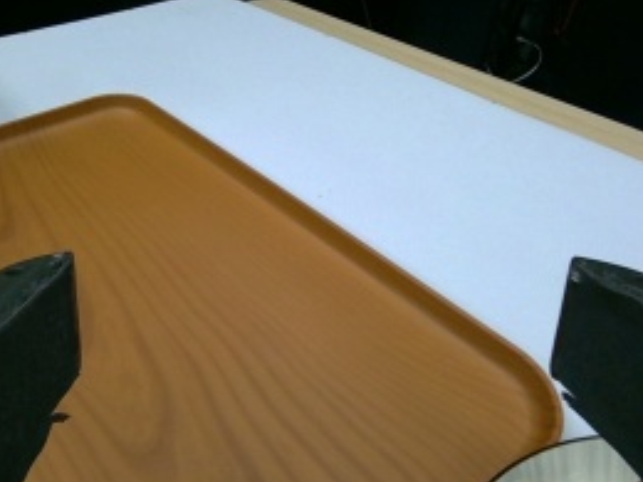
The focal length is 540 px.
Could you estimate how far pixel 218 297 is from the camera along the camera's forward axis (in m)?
0.269

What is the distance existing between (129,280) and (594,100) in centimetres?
171.6

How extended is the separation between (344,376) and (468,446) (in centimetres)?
5.6

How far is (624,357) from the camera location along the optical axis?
8.2 cm

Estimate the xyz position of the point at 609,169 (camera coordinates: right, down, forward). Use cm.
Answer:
(20.1, -5.1, 40.0)

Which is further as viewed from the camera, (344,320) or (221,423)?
(344,320)

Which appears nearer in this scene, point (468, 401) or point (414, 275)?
point (468, 401)

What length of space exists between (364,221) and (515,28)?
5.029 feet

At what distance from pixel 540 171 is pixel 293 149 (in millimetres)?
173

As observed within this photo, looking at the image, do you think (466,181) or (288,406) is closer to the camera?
(288,406)

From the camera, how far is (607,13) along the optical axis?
5.178 feet

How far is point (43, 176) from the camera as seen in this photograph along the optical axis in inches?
13.26

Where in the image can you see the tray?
(147, 310)

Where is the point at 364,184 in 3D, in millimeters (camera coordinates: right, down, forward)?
(28, -38, 364)

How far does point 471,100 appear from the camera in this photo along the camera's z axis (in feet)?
1.545

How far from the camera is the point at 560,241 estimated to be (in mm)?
334

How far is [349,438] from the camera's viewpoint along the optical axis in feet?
0.716

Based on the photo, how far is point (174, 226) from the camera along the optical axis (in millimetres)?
309
